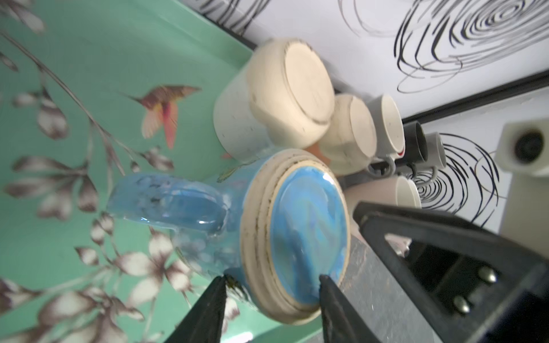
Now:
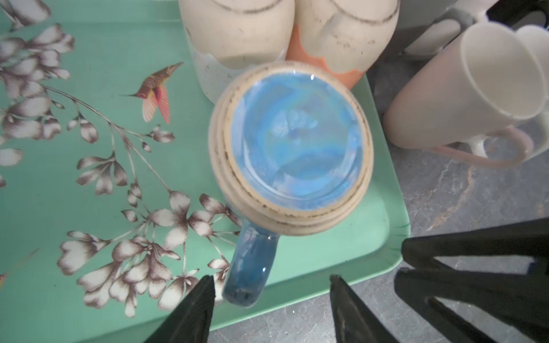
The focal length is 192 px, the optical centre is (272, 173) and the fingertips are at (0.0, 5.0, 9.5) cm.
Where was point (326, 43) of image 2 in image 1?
[337, 154]
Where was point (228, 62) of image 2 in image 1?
[276, 139]
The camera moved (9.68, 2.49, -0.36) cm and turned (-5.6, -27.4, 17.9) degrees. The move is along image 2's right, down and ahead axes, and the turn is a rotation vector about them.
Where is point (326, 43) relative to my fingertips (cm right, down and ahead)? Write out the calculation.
Match in image 1: (337, 154)
Lens distortion: small
With the camera's turn undone = (337, 154) rotated by (5.6, 27.4, -17.9) degrees = (455, 80)
Parallax in x = 455 - 326 = 129 px
Pixels from centre = 455 - 272 = 183 px
Depth = (focal length * move right - pixels from centre * move ahead) / parallax = (192 * 9.68 - 183 * (-0.36)) / 129 = (1858.56 - (-65.88)) / 129 = 1924.44 / 129 = 14.9 cm
Right of the camera ≈ 4.2 cm
Down from the camera ≈ -9.4 cm
From the fingertips = (right, down, depth) - fingertips = (4.2, -9.4, 14.9) - (0.0, 5.0, 9.5) = (4.2, -14.4, 5.4) cm
Would closing now pinch that exact spot? no
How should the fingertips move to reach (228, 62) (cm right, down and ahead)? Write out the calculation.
Match in image 1: (276, 139)
Lens distortion: small
With the camera's turn undone = (276, 139) rotated by (5.6, 27.4, -17.9) degrees = (360, 98)
Parallax in x = 360 - 228 = 132 px
Pixels from centre = 360 - 272 = 88 px
Depth = (focal length * move right - pixels from centre * move ahead) / parallax = (192 * 9.68 - 88 * (-0.36)) / 132 = (1858.56 - (-31.68)) / 132 = 1890.24 / 132 = 14.3 cm
Right of the camera ≈ -3.3 cm
Down from the camera ≈ -7.8 cm
From the fingertips = (right, down, depth) - fingertips = (-3.3, -7.8, 14.3) - (0.0, 5.0, 9.5) = (-3.3, -12.8, 4.8) cm
Would closing now pinch that exact spot? no
